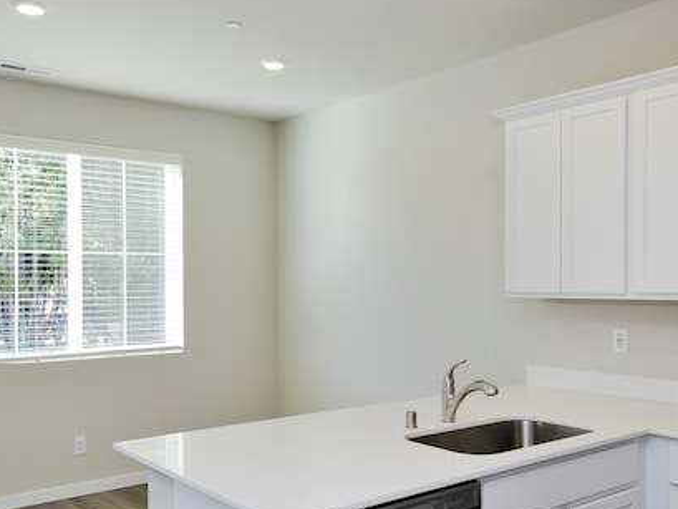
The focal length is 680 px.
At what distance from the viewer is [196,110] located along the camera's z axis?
511 cm

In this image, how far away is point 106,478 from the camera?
15.2 feet

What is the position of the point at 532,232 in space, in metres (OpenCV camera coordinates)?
(0.91, -0.10, 3.22)

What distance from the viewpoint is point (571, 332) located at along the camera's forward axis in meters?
3.40

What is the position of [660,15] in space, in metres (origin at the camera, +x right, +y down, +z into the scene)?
(1.45, -1.07, 3.14)

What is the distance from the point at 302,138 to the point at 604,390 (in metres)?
2.96

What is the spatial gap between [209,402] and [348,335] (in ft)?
4.06

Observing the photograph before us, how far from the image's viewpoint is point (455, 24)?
3.37 m

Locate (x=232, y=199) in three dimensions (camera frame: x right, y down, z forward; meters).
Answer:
(-0.82, -0.42, 5.30)

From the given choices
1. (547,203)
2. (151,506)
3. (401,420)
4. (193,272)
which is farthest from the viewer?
(193,272)

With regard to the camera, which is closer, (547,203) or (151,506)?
(151,506)

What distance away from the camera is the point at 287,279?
212 inches

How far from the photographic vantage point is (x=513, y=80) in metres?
3.73

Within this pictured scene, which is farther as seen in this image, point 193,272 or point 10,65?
point 193,272

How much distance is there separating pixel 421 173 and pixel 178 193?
188 cm

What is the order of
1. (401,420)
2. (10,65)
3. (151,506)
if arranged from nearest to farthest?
(151,506)
(401,420)
(10,65)

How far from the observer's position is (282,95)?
4682 mm

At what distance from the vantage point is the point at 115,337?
476 cm

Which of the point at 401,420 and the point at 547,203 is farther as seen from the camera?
the point at 547,203

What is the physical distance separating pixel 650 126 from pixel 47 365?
12.3ft

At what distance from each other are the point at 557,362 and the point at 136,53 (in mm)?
2796

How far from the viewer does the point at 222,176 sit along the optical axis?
5255 millimetres

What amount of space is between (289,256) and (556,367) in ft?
8.18
